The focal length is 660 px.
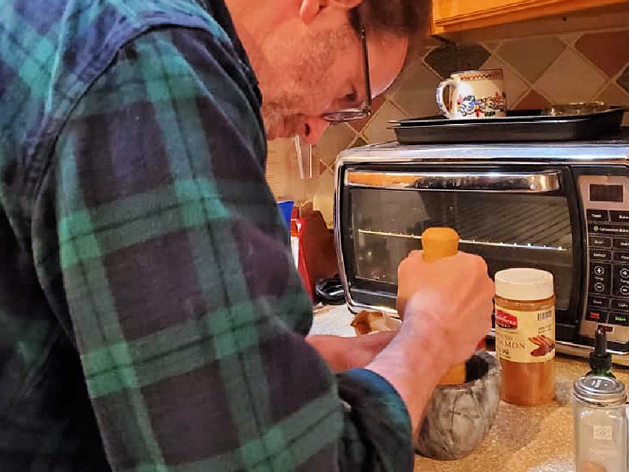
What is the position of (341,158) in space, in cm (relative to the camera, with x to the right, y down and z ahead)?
(5, -13, 114)

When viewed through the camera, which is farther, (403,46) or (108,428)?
(403,46)

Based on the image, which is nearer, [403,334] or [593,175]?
[403,334]

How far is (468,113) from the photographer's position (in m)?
1.09

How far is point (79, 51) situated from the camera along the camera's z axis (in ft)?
1.19

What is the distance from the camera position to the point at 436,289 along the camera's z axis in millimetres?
673

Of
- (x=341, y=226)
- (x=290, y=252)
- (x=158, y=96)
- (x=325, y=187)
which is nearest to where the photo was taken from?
(x=158, y=96)

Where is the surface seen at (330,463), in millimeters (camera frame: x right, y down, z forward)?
(10, 138, 407)

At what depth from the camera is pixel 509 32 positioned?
1327 millimetres

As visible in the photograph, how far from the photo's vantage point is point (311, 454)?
394 millimetres

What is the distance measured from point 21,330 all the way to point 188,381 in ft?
0.38

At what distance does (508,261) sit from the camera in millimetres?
1010

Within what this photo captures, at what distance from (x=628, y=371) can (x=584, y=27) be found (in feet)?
2.23

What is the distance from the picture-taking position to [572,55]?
4.19 feet

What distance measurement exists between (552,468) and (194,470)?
51 cm

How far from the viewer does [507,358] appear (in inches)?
34.5

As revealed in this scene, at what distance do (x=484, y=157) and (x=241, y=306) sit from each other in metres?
0.67

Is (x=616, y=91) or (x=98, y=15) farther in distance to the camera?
(x=616, y=91)

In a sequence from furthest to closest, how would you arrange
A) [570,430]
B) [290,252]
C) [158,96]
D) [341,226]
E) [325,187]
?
[325,187] → [341,226] → [570,430] → [290,252] → [158,96]

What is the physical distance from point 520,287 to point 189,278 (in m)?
0.58

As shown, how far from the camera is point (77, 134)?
1.14ft

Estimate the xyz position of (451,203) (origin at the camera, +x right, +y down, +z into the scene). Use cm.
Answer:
(22, -5, 104)

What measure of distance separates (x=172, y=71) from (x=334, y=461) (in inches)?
9.9
